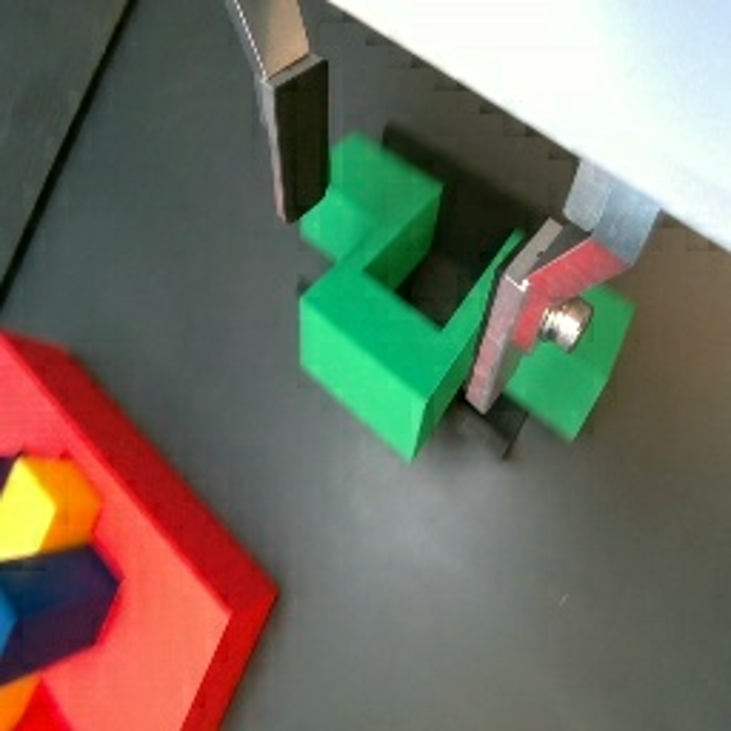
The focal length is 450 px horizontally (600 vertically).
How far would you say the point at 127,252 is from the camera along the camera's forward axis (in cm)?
34.2

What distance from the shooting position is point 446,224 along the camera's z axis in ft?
0.801

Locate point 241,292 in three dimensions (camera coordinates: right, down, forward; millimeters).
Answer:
(-78, -39, 303)

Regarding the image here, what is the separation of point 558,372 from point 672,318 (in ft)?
0.274

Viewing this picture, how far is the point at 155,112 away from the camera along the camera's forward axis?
350 mm

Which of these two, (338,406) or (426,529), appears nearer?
(426,529)

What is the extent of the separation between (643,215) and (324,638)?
0.233 m

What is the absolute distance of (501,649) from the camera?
22.7 centimetres

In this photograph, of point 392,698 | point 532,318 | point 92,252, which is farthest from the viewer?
point 92,252

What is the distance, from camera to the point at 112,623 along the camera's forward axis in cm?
24.1

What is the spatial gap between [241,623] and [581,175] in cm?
22.1

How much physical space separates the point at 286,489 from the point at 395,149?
0.162m

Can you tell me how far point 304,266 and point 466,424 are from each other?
0.463 feet

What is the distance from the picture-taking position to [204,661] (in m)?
0.221

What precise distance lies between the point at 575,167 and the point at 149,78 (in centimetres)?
32.1

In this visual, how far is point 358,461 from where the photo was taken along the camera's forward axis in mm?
263

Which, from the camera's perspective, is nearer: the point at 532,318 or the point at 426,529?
the point at 532,318

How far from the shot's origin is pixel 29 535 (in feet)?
0.752

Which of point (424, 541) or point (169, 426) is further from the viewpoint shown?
point (169, 426)

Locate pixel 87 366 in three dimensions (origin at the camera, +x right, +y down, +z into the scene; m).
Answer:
(-0.207, -0.001, 0.340)

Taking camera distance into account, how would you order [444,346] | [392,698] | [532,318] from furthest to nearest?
[392,698] → [444,346] → [532,318]

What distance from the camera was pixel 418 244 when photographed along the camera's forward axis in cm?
23.8

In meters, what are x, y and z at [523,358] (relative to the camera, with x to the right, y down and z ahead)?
(0.072, -0.003, 0.193)
